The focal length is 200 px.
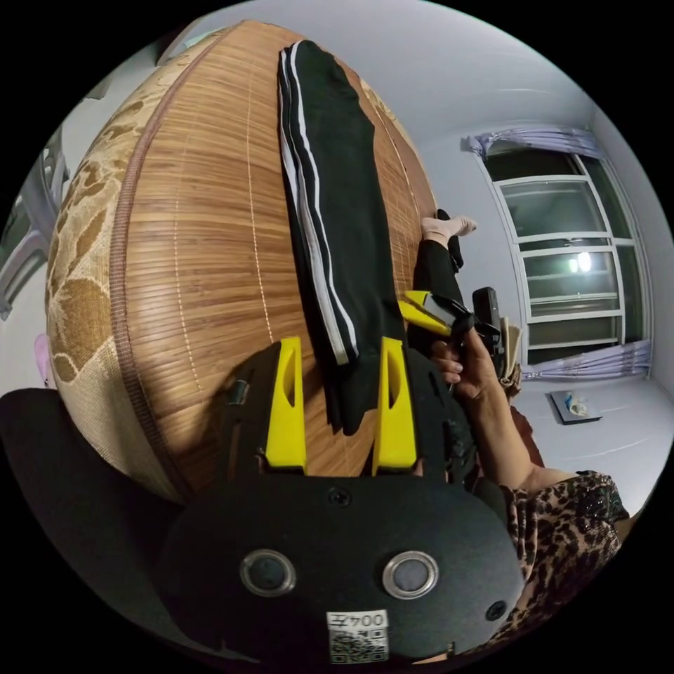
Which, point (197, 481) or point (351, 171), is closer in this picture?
point (197, 481)

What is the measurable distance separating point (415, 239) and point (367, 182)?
37.8 centimetres

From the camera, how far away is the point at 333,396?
10.23 inches

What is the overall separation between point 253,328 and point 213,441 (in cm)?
11.5

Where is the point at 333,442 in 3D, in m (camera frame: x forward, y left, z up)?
(0.269, 0.009, -0.146)

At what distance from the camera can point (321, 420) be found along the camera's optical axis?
252 millimetres

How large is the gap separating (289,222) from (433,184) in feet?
6.528

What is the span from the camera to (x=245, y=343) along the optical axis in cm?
17.8

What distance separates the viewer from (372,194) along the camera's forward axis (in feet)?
1.151

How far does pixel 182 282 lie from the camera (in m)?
0.131

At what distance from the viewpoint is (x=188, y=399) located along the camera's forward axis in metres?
0.132

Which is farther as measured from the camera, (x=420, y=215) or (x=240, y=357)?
(x=420, y=215)

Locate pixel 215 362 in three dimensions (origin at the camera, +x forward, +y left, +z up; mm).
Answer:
(155, 111, -17)

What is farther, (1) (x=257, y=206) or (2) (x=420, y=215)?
(2) (x=420, y=215)

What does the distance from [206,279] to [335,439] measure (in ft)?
0.854

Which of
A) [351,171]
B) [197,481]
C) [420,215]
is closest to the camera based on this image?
[197,481]

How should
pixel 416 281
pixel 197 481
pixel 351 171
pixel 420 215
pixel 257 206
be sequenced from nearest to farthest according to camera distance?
1. pixel 197 481
2. pixel 257 206
3. pixel 351 171
4. pixel 416 281
5. pixel 420 215

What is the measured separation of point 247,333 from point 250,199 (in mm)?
155

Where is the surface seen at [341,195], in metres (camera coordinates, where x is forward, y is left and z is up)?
(0.285, -0.002, 0.254)

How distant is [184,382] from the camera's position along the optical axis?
0.131 meters

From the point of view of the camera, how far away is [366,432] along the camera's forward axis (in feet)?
1.109

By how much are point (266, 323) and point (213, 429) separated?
11.7 cm

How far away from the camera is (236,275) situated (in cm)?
17.2
